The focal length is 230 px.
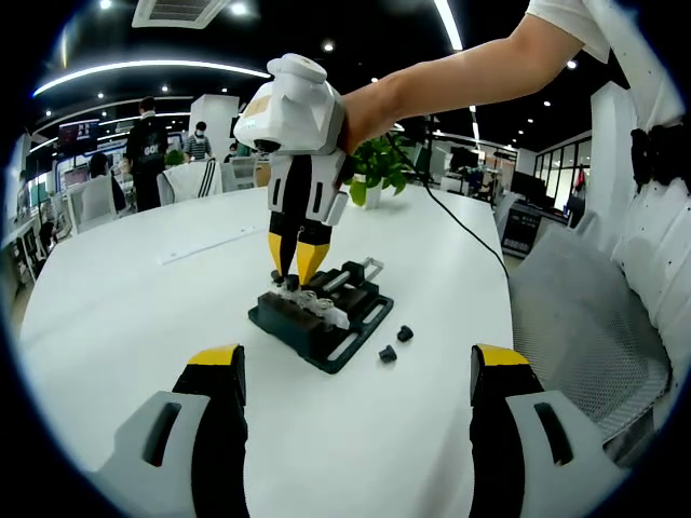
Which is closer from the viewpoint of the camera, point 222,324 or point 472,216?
point 222,324

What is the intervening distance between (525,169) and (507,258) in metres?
4.20

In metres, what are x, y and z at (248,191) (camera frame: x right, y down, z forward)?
(-0.544, -0.309, 1.050)

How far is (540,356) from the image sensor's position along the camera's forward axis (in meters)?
0.20

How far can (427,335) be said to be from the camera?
0.27 m

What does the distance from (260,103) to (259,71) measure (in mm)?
4551

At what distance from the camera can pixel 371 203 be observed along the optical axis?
836 millimetres

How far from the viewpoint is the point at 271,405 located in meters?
0.16

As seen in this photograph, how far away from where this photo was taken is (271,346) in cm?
23.0

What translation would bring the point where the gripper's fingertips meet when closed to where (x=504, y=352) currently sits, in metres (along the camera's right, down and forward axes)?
(0.069, -0.010, -0.029)

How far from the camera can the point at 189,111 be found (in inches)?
145.86

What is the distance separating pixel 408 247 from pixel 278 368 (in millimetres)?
419

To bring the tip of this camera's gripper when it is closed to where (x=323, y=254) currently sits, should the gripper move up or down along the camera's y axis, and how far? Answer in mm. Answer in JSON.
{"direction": "up", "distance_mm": 57}

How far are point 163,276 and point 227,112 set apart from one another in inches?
203.85

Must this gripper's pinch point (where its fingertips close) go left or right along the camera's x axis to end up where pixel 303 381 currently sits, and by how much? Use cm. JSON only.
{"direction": "left", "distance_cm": 5.4}

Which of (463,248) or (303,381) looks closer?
(303,381)

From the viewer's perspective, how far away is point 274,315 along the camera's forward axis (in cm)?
22.6

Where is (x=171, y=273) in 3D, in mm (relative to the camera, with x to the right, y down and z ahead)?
(-343, 40, 323)

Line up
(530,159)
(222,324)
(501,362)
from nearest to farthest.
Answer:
(501,362), (222,324), (530,159)

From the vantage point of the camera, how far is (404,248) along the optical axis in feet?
1.76

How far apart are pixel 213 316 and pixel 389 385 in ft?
0.77

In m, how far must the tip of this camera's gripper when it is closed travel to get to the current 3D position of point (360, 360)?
0.13

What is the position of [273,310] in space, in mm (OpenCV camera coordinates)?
(-87, 61, 226)

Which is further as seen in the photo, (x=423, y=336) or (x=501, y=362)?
(x=423, y=336)

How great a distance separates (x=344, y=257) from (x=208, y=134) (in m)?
4.96

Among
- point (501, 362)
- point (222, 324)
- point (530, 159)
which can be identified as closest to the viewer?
point (501, 362)

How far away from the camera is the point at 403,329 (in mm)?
264
